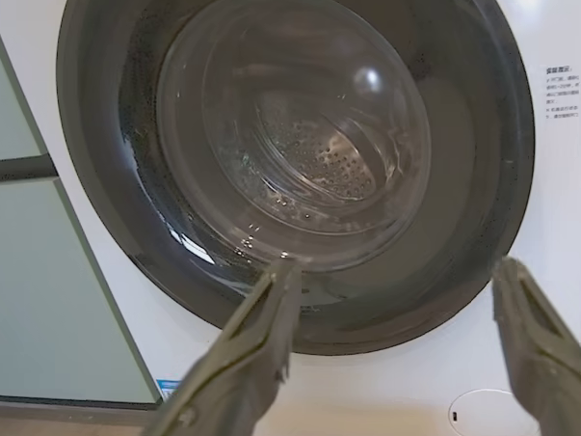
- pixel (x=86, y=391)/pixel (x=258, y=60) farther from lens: Pixel (x=86, y=391).
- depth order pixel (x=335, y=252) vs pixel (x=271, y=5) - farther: Pixel (x=335, y=252).
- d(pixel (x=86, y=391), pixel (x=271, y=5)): 0.702 m.
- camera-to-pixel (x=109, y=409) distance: 0.900 m.
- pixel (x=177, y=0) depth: 0.474 m.
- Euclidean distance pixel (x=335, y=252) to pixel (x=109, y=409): 0.564 m.
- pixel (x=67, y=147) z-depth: 0.579 m.
